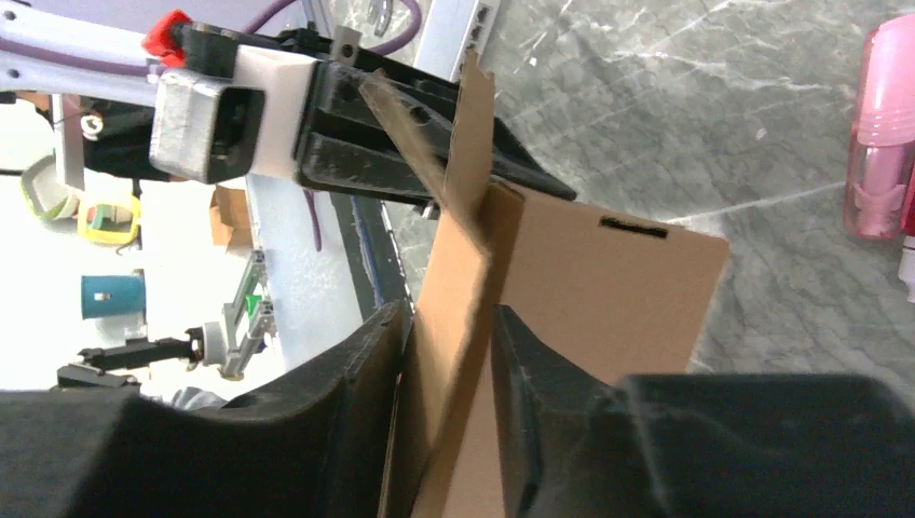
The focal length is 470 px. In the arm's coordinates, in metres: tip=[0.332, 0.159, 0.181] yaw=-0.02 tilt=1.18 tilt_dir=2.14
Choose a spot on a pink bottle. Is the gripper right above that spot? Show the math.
Pink bottle: pixel (882, 155)
Going straight down, the gripper lands at: (549, 307)
Gap right in the image ≈ 0.073 m
Gap up in the image ≈ 0.059 m
Image right, in the arm's axes = (cos(yaw), sin(yaw)) = (cos(-0.02), sin(-0.02)) = (1.000, -0.020)
Image up, in the arm's axes = (-sin(yaw), cos(yaw)) = (0.020, 1.000)
Move = gap right · image right + gap up · image up = 0.073 · (1.000, -0.020) + 0.059 · (0.020, 1.000) = (0.074, 0.058) m
Goal = tip + move = (0.332, 0.159) + (0.074, 0.058) = (0.406, 0.217) m
Distance to move = √(0.074² + 0.058²) = 0.094 m
Lined up (within 0.02 m)? 0.094 ≥ 0.02, so no
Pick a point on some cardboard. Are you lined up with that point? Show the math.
Cardboard: pixel (604, 275)
Going straight down, the gripper lands at: (549, 307)
Gap right in the image ≈ 0.011 m
Gap up in the image ≈ 0.011 m
Image right, in the arm's axes = (cos(yaw), sin(yaw)) = (cos(-0.02), sin(-0.02)) = (1.000, -0.020)
Image up, in the arm's axes = (-sin(yaw), cos(yaw)) = (0.020, 1.000)
Move = gap right · image right + gap up · image up = 0.011 · (1.000, -0.020) + 0.011 · (0.020, 1.000) = (0.011, 0.011) m
Goal = tip + move = (0.332, 0.159) + (0.011, 0.011) = (0.343, 0.170) m
Distance to move = √(0.011² + 0.011²) = 0.016 m
Lined up (within 0.02 m)? 0.016 < 0.02, so yes
